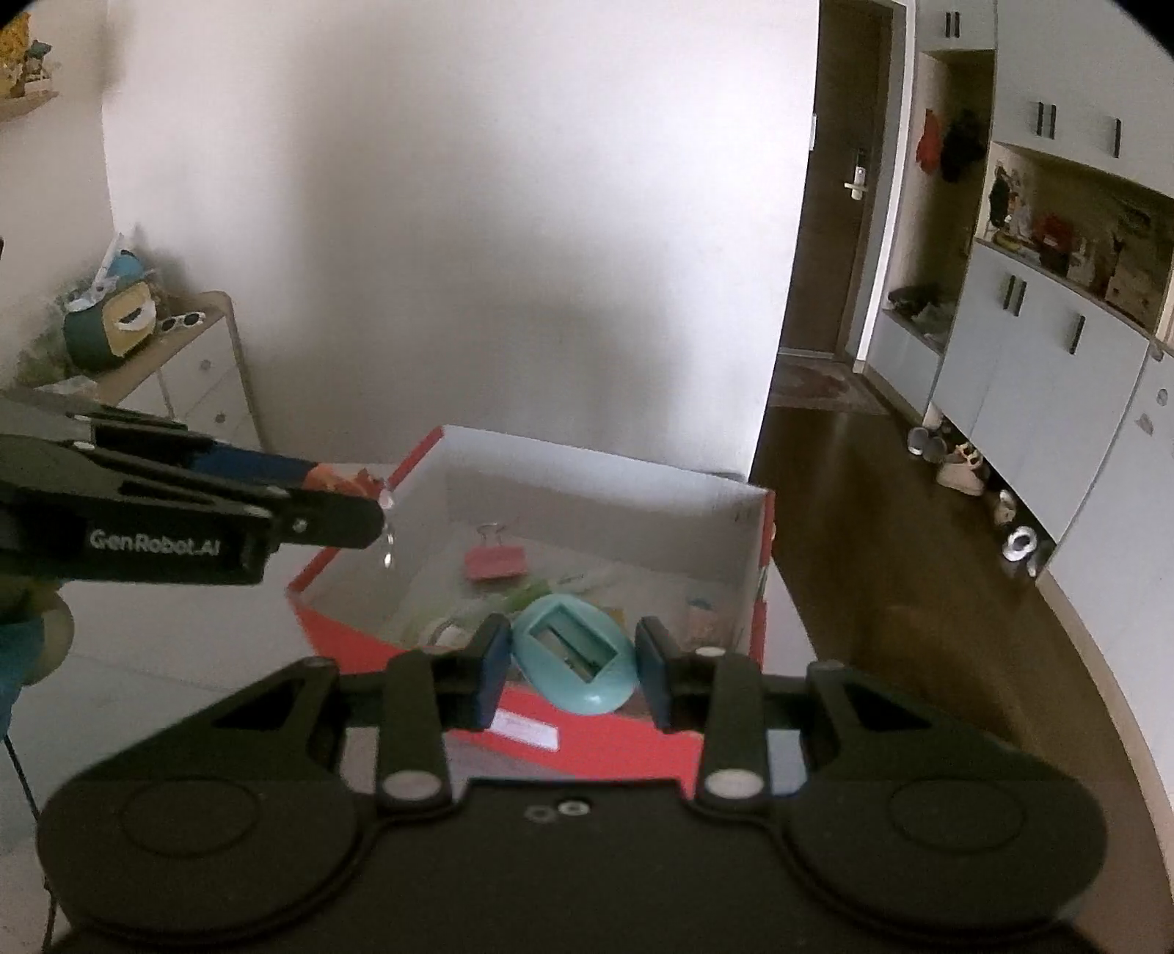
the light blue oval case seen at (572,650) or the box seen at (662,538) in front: The light blue oval case
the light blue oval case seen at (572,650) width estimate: 4 cm
